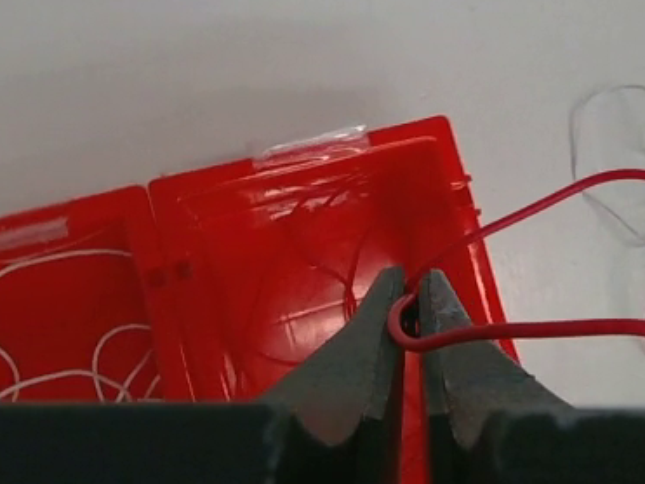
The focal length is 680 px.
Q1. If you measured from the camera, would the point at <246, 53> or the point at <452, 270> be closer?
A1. the point at <452, 270>

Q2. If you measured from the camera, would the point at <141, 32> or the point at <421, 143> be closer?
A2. the point at <421, 143>

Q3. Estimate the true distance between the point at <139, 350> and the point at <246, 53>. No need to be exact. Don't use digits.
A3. fifteen centimetres

